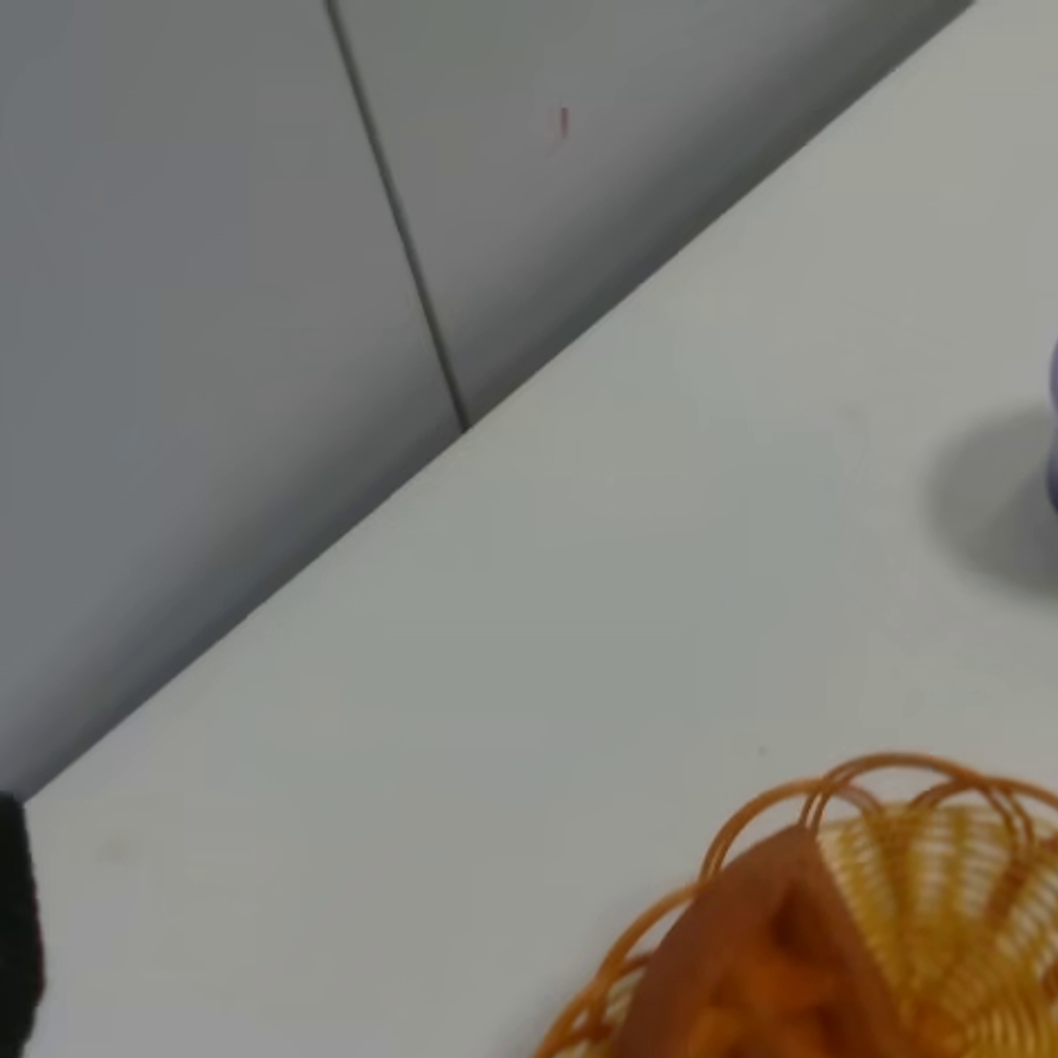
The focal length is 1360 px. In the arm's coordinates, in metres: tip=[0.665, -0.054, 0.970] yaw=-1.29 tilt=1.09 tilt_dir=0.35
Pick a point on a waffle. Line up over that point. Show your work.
Waffle: at (760, 991)
Where the gripper would land: below the image
Error right in the image ≈ 0.021 m
Error up in the image ≈ 0.059 m
Image right, in the arm's axes = (cos(yaw), sin(yaw)) = (cos(-1.29), sin(-1.29)) = (0.277, -0.961)
Image up, in the arm's axes = (-sin(yaw), cos(yaw)) = (0.961, 0.277)
Move = error right · image right + error up · image up = 0.021 · (0.277, -0.961) + 0.059 · (0.961, 0.277) = (0.063, -0.004) m
Goal = tip + move = (0.665, -0.054) + (0.063, -0.004) = (0.728, -0.058) m
Length of the move = √(0.063² + (-0.004)²) = 0.063 m
Already lined up (within 0.02 m)? 0.063 ≥ 0.02, so no
